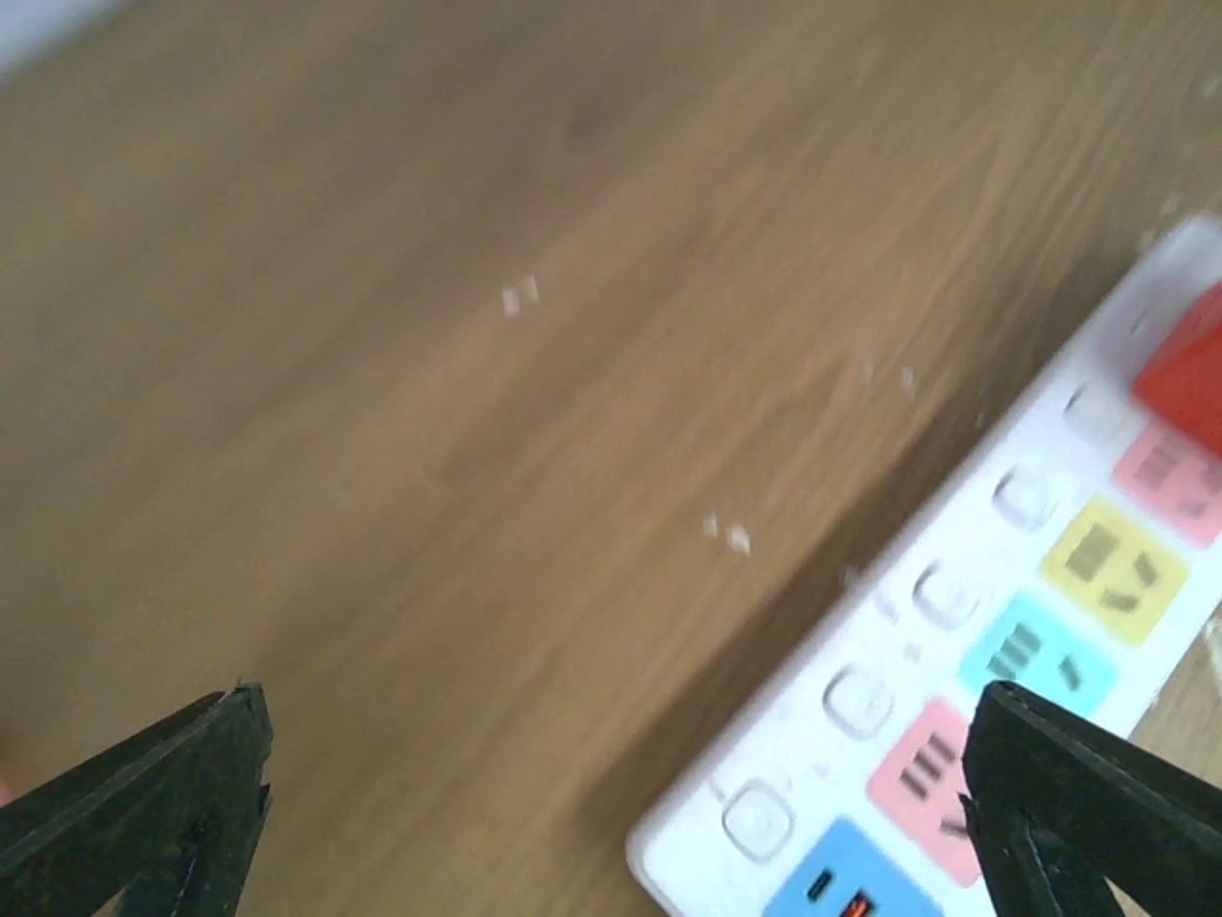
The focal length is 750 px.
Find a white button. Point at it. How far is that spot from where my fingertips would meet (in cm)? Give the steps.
Where the fingertips would meet: at (614, 735), depth ≈ 9.5 cm
White button: at (757, 820), depth ≈ 19.1 cm
Ahead = object depth - fingertip depth = 19.1 - 9.5 = 9.6 cm
Right of the fingertips ≈ 3.7 cm
Down from the fingertips ≈ 5.6 cm
Distance = √(ahead² + right² + down²) = √(9.6² + 3.7² + 5.6²) = 11.7 cm
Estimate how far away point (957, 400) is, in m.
0.274
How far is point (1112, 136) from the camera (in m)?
0.326
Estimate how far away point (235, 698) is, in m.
0.088
